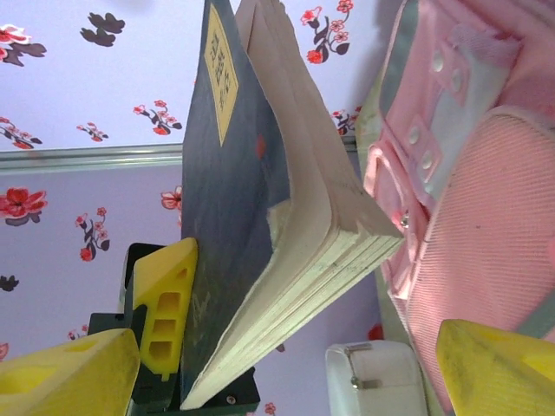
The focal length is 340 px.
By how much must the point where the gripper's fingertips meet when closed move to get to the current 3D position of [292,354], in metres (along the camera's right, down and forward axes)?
(0.023, 0.244, 0.556)

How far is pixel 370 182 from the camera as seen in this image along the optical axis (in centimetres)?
41.4

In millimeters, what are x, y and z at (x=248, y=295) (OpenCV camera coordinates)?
(-8, 23, 89)

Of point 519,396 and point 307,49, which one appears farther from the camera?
point 307,49

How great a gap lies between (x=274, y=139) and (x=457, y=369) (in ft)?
0.241

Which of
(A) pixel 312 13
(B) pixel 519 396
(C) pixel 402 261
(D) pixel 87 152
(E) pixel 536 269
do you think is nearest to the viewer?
(B) pixel 519 396

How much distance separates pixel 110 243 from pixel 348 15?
608 mm

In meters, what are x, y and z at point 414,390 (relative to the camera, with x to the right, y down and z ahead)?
(0.175, 0.236, 0.433)

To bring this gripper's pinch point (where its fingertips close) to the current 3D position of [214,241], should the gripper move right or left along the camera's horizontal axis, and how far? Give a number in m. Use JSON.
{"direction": "left", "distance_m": 0.027}

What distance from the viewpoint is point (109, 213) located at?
2.351 ft

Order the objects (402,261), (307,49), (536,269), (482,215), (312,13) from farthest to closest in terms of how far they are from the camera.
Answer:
(307,49)
(312,13)
(402,261)
(482,215)
(536,269)

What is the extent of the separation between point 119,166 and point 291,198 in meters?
0.766

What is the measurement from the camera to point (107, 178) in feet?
2.425

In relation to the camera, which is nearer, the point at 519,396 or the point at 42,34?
the point at 519,396

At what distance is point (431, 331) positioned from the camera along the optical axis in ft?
0.877

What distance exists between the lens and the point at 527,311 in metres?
0.157

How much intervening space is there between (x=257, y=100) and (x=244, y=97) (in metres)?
0.014

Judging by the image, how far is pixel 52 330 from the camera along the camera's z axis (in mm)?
647

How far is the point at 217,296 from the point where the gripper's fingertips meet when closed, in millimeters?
35

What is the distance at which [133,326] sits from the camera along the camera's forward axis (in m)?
0.150

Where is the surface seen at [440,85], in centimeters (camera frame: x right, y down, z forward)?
(11.5, -8.8, 24.0)

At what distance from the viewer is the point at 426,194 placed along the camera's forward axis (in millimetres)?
251

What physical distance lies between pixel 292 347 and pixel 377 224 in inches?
25.03

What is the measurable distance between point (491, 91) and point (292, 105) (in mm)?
148

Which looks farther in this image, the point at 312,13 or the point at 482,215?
the point at 312,13

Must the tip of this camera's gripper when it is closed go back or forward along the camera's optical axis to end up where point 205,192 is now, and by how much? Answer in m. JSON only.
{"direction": "forward", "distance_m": 0.064}

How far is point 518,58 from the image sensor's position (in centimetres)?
16.8
